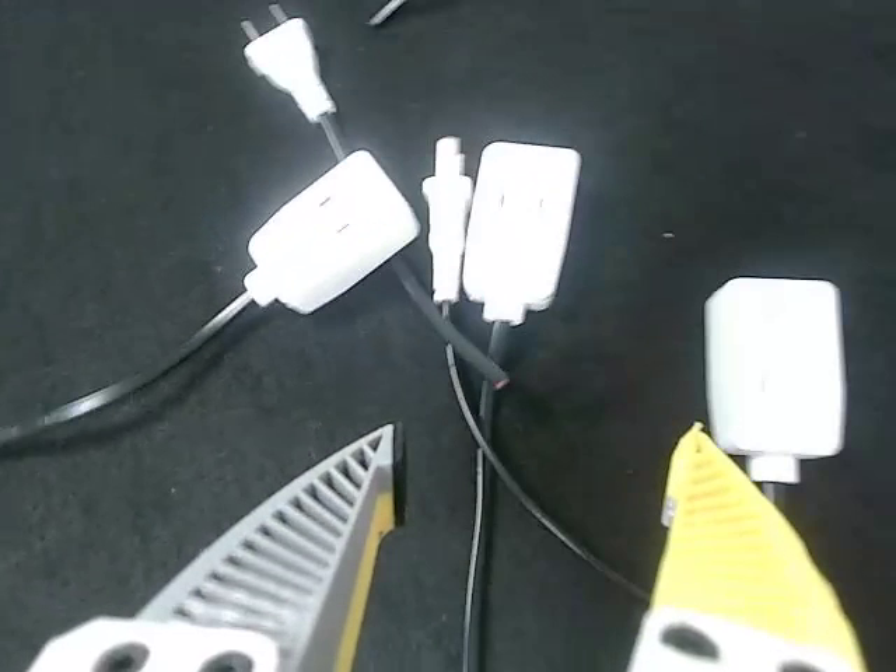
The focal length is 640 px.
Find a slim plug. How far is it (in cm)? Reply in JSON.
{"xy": [448, 210], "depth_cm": 19.5}
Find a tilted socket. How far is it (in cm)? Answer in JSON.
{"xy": [335, 233], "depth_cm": 19.3}
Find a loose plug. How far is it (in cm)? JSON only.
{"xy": [286, 58], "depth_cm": 21.4}
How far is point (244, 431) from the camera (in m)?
0.200
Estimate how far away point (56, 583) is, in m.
0.195
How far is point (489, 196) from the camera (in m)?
0.188
